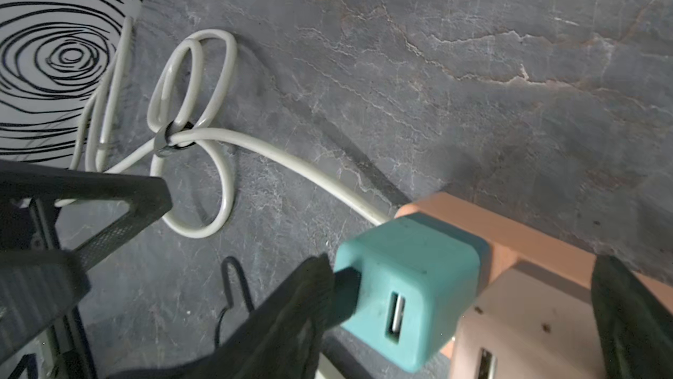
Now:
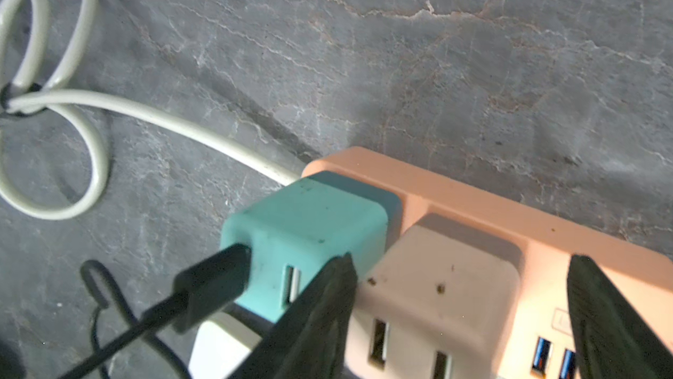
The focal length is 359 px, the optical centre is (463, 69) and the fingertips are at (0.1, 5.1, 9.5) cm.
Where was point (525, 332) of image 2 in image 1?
out of view
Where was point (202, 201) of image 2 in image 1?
[307, 238]
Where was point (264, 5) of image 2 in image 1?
[371, 63]
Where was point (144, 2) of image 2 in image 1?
[274, 56]
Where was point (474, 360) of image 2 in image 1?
out of view
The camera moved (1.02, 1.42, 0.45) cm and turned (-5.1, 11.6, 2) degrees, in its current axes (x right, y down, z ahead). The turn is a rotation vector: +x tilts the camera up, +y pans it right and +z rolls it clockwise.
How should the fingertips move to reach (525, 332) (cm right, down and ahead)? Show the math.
Same point in image 1: out of view, so can't triangulate
Depth ≈ 11.7 cm
Right of the camera ≈ 2.0 cm
Down from the camera ≈ 8.0 cm
Offset = (right, down, depth) − fingertips = (2.0, 8.0, 11.7) − (0.1, 5.1, 9.5) = (1.9, 2.9, 2.2) cm
Is that point where the fingertips would close? no
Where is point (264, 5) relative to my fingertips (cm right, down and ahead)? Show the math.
Same point in image 1: (371, 63)
Lens distortion: small, but non-square pixels can throw off triangulation
Depth ≈ 20.2 cm
Right of the camera ≈ -11.2 cm
Down from the camera ≈ -3.4 cm
Offset = (right, down, depth) − fingertips = (-11.2, -3.4, 20.2) − (0.1, 5.1, 9.5) = (-11.3, -8.5, 10.7) cm
Is that point where the fingertips would close? no
